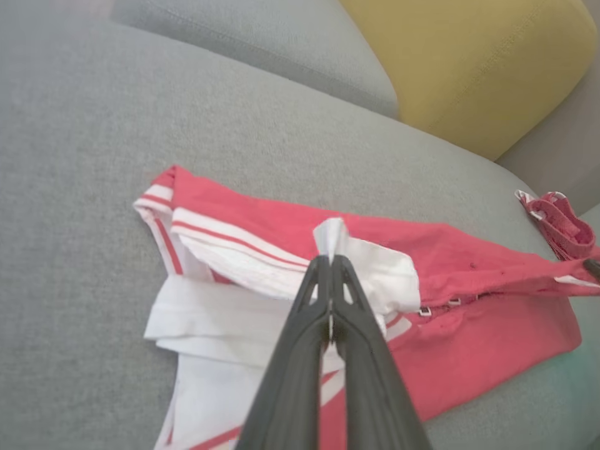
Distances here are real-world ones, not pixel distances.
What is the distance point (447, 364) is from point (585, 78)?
835 mm

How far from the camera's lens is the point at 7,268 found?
5.83 inches

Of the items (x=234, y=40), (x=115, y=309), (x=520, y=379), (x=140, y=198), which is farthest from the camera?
(x=234, y=40)

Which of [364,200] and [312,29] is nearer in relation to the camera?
[364,200]

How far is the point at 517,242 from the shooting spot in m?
0.393

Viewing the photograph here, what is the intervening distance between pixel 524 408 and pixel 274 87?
414mm

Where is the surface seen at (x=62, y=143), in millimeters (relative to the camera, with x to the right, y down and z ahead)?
(-146, -50, 199)

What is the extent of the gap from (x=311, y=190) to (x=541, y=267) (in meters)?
0.244

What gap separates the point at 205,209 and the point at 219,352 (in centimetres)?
8.0

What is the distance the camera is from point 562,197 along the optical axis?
17.98 inches

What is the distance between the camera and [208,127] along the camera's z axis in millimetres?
261

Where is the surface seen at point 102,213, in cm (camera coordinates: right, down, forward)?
(-11.1, -0.6, 18.2)

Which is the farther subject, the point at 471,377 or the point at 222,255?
the point at 471,377

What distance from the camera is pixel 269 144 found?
282 millimetres

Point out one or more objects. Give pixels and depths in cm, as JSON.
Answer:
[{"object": "yellow cushion", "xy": [479, 56], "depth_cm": 58.5}, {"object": "garment", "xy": [490, 338], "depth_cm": 25.3}]

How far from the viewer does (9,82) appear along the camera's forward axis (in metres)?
0.212

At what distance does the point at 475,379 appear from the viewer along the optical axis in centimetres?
21.7

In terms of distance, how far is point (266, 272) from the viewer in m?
0.171
